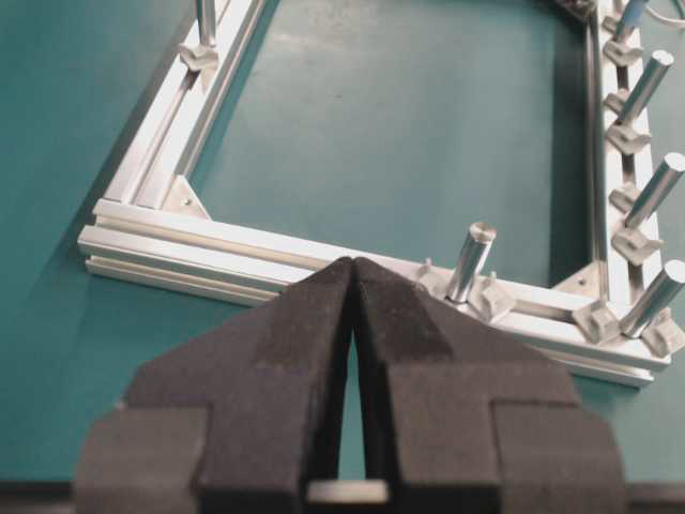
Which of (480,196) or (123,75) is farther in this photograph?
(123,75)

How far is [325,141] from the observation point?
0.430 m

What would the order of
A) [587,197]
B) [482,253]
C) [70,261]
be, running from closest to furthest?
[482,253], [70,261], [587,197]

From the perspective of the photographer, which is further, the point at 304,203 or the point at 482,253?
the point at 304,203

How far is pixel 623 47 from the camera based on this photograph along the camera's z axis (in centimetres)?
45.6

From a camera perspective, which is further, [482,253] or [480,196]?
[480,196]

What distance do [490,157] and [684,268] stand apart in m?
0.161

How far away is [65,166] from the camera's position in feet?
1.317

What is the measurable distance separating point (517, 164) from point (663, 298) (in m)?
0.151

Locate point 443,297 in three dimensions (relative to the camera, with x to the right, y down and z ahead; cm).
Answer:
(5.6, 2.2, 34.0)

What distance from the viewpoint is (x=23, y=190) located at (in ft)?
1.277

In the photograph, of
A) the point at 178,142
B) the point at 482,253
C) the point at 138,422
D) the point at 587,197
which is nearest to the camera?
the point at 138,422

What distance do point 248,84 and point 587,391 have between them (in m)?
0.282

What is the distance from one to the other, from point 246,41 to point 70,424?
0.284 m

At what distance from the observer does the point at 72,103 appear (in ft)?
1.416

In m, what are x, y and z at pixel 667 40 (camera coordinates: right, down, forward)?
(0.260, -0.164, 0.522)

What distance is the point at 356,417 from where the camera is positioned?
1.055ft

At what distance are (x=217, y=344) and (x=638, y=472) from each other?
296mm

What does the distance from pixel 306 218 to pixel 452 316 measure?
0.294m

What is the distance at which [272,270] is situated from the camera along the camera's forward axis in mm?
343

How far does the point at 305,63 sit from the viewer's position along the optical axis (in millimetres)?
471

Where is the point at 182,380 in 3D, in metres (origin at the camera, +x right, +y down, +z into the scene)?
(-0.018, 0.015, 0.081)

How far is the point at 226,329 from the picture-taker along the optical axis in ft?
0.322
